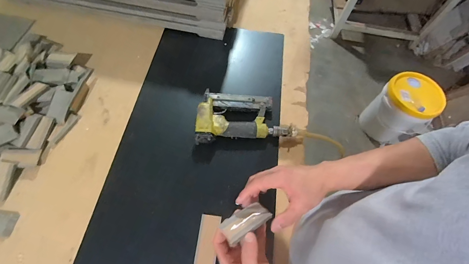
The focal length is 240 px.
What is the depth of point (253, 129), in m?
0.57
